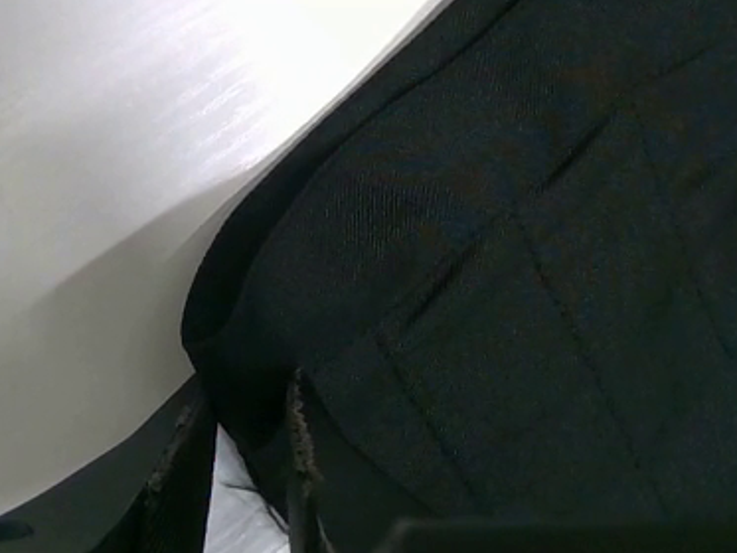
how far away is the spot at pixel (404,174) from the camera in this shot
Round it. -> 16cm.
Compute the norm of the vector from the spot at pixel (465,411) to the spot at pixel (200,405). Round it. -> 7cm.
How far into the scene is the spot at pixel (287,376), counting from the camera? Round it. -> 15cm.
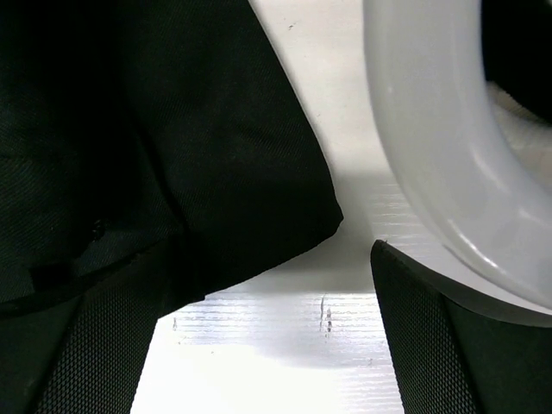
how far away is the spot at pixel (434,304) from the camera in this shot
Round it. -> 9cm.
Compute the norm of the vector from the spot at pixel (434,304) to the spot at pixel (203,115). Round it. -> 10cm.
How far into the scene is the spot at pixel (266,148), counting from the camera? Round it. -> 13cm.
